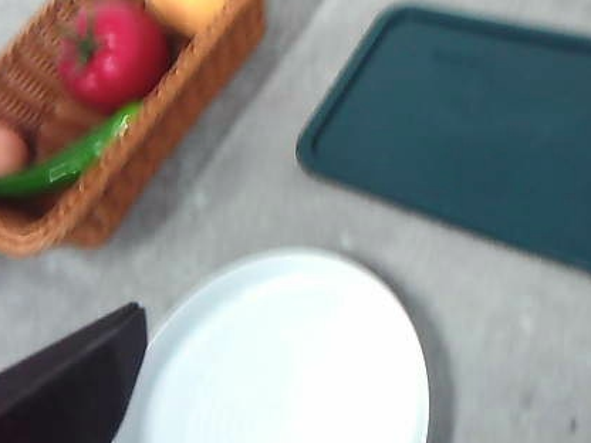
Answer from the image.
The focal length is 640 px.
Query: Estimate from the photo: is the green chili pepper more than 200 mm from the gripper's fingertips in a straight line? True or false?
Result: True
Query: Moving the white plate seen at (280, 398) toward the tomato seen at (112, 60): is that a move to the left or to the right in this view?
Result: Left
Query: When the green chili pepper is moved to the tomato seen at (112, 60), is the motion up or down in the image?
Result: Up
Query: For moving the green chili pepper to the white plate seen at (280, 398), state the direction in the image: up or down.
Result: Down
